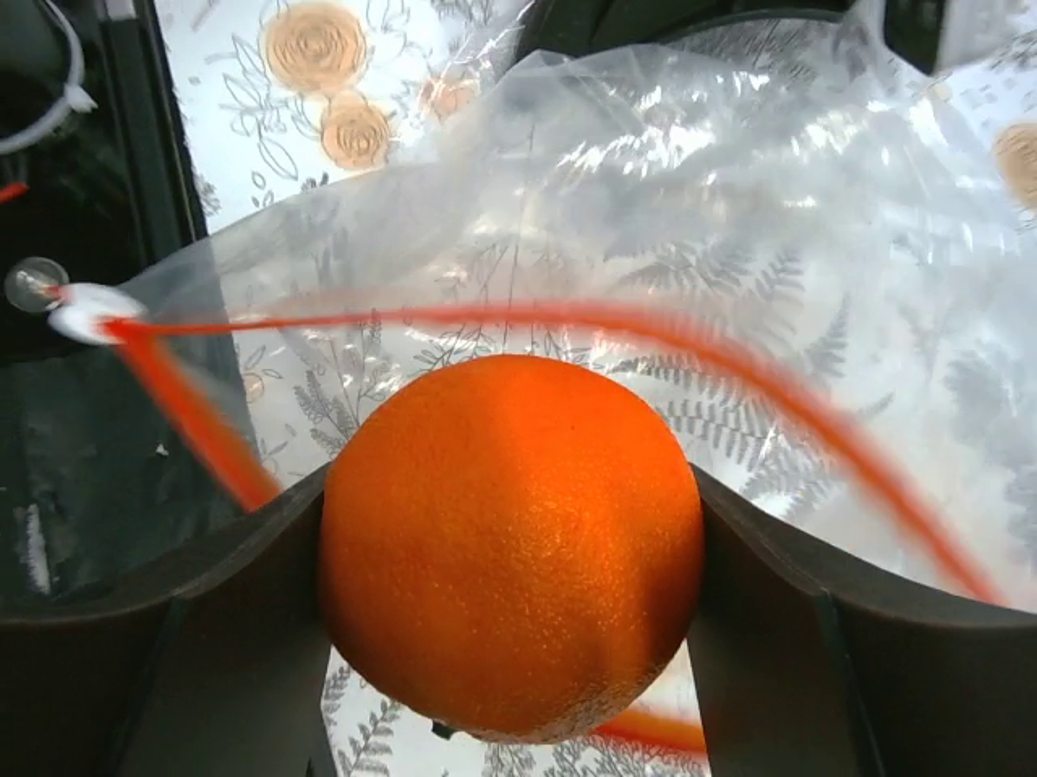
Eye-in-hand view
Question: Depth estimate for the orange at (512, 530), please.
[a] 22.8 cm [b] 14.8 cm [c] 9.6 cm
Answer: [c]

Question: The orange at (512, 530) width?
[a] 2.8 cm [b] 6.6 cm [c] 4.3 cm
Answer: [b]

